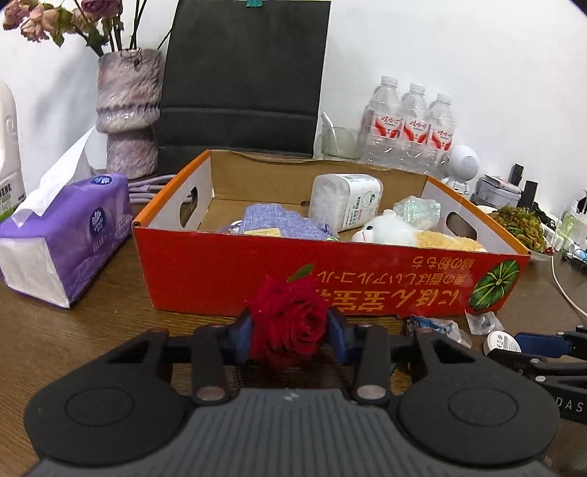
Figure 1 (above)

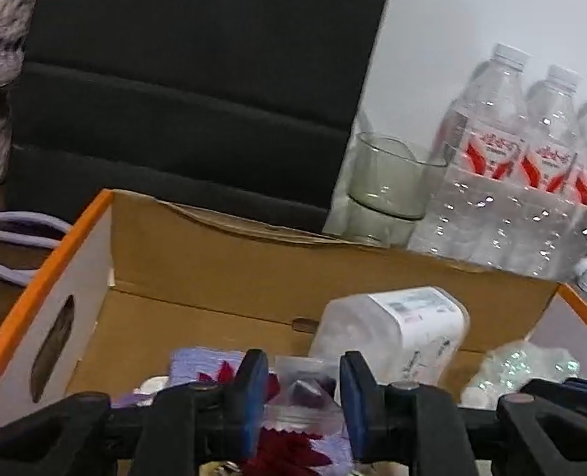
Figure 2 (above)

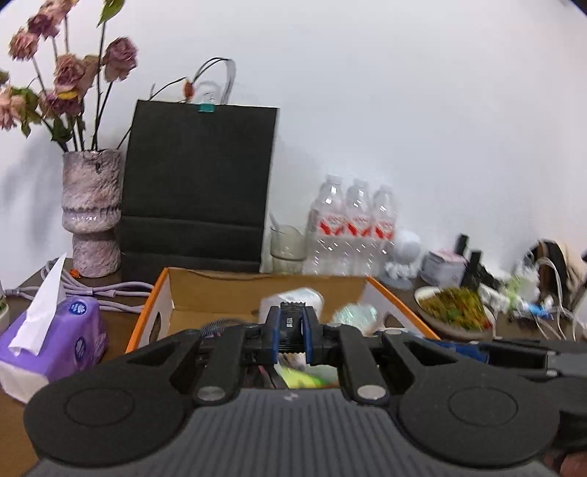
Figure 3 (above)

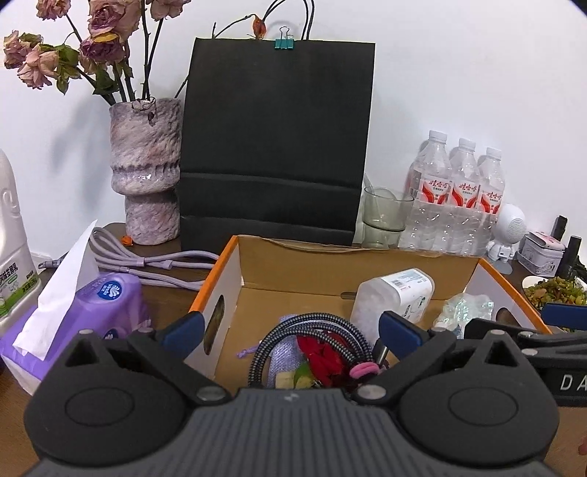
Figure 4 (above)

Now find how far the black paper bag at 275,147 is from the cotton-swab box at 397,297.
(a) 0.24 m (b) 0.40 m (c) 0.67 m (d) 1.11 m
a
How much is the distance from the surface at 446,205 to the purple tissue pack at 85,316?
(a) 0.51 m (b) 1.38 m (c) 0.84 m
a
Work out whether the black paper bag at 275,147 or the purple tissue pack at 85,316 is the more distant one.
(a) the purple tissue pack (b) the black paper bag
b
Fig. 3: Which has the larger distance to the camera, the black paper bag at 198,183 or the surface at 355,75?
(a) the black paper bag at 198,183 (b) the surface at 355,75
b
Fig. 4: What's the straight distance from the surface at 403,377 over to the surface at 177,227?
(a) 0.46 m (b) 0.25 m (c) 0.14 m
a
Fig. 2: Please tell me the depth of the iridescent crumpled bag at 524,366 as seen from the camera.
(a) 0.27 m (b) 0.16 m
a
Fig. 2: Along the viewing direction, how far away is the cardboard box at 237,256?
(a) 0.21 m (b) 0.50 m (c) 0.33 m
c
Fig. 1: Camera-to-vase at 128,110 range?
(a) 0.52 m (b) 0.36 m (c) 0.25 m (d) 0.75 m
b
